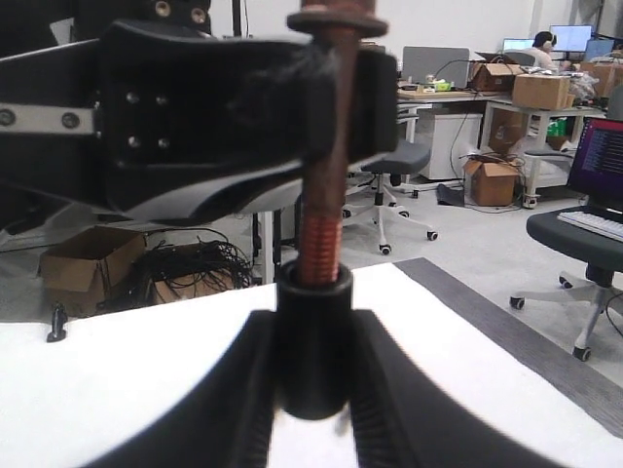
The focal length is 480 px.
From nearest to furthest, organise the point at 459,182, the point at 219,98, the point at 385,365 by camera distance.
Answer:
the point at 385,365
the point at 219,98
the point at 459,182

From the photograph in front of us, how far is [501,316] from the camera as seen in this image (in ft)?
2.237

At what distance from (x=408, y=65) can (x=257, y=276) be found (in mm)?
2402

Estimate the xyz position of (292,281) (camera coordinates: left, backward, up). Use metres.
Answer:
(0.004, -0.106, -0.015)

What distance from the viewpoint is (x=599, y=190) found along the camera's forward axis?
1.987m

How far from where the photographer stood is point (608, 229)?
180.6 cm

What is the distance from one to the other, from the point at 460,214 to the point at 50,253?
2495mm

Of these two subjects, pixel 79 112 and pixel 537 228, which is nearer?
pixel 79 112

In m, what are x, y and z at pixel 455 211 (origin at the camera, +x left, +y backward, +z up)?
(-1.011, -3.373, 0.014)

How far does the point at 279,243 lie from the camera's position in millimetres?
2266

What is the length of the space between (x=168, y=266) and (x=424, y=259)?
1446 mm

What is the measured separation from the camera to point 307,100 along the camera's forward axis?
0.094 metres

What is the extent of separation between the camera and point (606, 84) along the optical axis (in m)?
3.357

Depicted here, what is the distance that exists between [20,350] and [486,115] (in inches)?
141.03

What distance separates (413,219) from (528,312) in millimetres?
1072

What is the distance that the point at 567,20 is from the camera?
4821mm

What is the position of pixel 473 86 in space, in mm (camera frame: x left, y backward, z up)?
(-1215, -3605, 952)

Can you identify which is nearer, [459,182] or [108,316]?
[108,316]

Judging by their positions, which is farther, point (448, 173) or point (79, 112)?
point (448, 173)

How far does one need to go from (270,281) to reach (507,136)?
2.406 m

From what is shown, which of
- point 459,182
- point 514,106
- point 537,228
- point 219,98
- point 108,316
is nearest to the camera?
point 219,98

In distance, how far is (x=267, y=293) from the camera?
0.736 meters

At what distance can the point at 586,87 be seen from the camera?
3.257m
